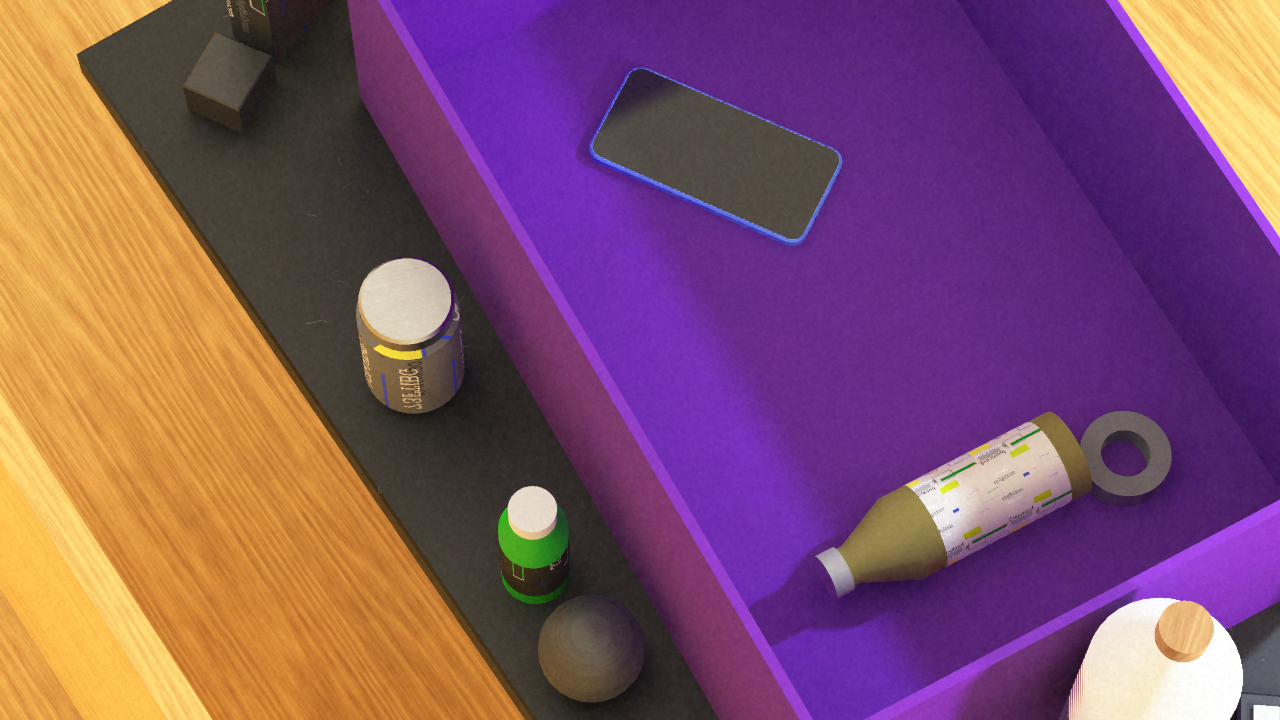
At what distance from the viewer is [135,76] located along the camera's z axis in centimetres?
231.1

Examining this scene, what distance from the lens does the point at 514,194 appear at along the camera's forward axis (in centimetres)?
227.6

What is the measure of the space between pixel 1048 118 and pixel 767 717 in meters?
0.510

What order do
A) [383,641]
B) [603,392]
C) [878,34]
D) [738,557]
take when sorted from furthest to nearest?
[383,641]
[878,34]
[738,557]
[603,392]

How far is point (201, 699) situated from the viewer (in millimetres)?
2810

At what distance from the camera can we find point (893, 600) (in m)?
2.166

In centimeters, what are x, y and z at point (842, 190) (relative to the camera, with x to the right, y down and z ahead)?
(13.6, -11.3, 228.0)

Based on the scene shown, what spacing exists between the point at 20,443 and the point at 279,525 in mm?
970

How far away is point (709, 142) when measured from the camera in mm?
2284

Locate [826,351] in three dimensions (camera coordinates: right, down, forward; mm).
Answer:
(122, -6, 2233)

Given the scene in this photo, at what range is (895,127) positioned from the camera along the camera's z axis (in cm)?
229.9

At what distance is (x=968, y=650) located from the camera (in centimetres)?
215.3

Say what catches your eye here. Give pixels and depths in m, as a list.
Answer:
- ball (591, 648): 2.085 m

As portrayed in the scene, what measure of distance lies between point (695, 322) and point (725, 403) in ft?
0.199

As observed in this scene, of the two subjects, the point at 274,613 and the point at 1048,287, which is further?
the point at 274,613

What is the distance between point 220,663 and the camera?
9.261 ft

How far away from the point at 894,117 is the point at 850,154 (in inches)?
1.63

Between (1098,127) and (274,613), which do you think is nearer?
(1098,127)
